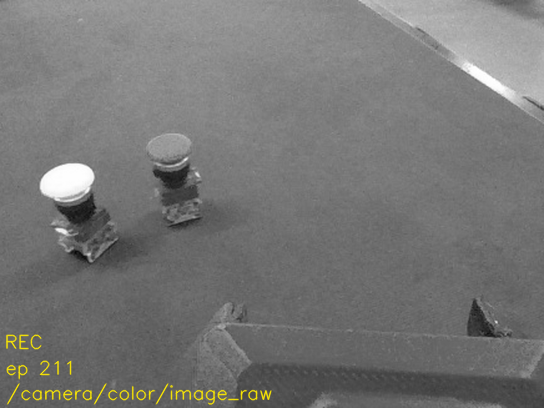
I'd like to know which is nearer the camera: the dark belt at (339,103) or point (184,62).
That would be the dark belt at (339,103).
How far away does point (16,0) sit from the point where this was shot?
97.6 cm or so.
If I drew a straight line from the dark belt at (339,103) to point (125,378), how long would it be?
Around 43.5 cm, point to point.
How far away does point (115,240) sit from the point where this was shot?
45.5 cm from the camera.
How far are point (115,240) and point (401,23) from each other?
Around 65.3 cm, point to point.
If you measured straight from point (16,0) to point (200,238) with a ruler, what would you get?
77.5 cm
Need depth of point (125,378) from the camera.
Looks like 35.3 cm.
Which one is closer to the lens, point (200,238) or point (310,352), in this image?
Point (310,352) is nearer.
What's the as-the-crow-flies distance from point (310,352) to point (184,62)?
Straight line: 74.3 cm.
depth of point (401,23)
Roughly 87.1 cm from the viewpoint.
